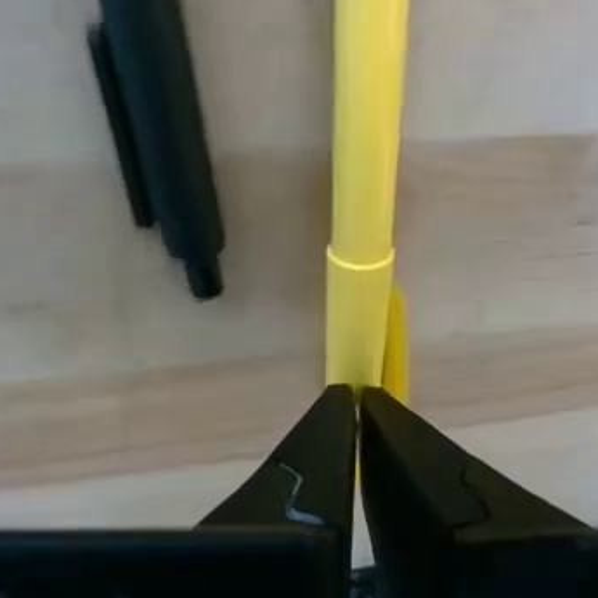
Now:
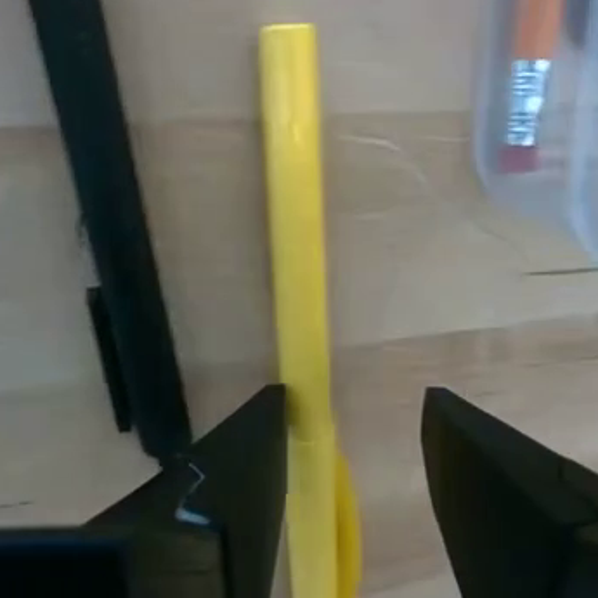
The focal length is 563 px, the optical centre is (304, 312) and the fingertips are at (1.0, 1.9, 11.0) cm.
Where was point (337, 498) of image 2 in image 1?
[387, 335]
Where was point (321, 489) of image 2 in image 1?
[370, 319]
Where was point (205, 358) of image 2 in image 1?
[249, 141]
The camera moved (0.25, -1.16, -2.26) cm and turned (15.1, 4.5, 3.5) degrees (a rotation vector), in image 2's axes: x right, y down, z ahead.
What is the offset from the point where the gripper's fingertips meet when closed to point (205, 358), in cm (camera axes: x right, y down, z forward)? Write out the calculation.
In image 1: (249, 141)
Lens distortion: small
Corrected for the turn = (249, 141) rotated by (-15.1, -4.5, -3.5) degrees = (201, 298)
Shift in y = 298 - 358 = -60 px
Pixels from centre = 298 - 312 = -14 px
Depth = (focal length * move down - pixels from centre * move ahead) / shift = (563 * (-1.16) - (-14) * (-2.26)) / (-60) = (-653.08 - 31.64) / (-60) = -684.72 / (-60) = 11.4 cm
Right of the camera = (x - centre x) * depth / focal length = (205 - 304) * 11.4 / 563 = -2.0 cm
Down from the camera = (y - centre y) * depth / focal length = (358 - 312) * 11.4 / 563 = 0.9 cm
From the fingertips = (right, down, depth) - fingertips = (-2.0, 0.9, 11.4) - (1.0, 1.9, 11.0) = (-3.0, -1.0, 0.4) cm
Would the fingertips close on that exact spot? maybe
